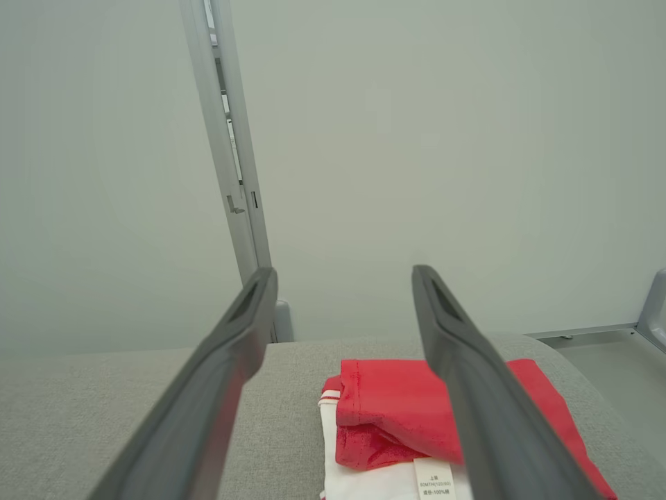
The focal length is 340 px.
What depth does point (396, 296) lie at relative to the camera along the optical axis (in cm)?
78.4

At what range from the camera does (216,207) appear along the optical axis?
0.667 m

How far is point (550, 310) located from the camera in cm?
83.2

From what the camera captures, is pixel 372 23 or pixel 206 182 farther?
pixel 206 182

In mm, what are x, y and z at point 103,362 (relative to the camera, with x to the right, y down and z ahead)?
(-298, 146, 437)

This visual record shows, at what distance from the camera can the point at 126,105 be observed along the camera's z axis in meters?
0.581

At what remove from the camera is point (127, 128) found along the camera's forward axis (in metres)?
0.598

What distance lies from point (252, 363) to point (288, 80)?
0.601 meters

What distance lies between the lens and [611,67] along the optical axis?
60.8 cm

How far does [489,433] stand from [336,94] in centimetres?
62.4

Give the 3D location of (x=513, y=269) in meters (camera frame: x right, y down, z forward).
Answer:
(0.407, 0.043, 0.772)

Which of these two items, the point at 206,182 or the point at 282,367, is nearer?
the point at 282,367

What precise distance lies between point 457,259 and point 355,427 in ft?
1.869

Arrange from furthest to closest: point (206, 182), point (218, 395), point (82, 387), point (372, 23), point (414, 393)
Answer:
point (206, 182)
point (372, 23)
point (82, 387)
point (414, 393)
point (218, 395)

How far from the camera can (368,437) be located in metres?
0.252

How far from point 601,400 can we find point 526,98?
517 millimetres

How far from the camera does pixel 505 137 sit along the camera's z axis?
25.54 inches

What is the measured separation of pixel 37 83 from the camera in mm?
558

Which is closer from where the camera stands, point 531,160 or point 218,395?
point 218,395

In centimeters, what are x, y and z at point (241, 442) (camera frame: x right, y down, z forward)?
(-8.5, 18.0, 31.8)

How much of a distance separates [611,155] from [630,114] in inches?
3.24

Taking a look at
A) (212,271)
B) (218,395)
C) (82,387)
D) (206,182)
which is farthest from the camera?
(212,271)

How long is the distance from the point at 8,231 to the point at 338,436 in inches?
31.45
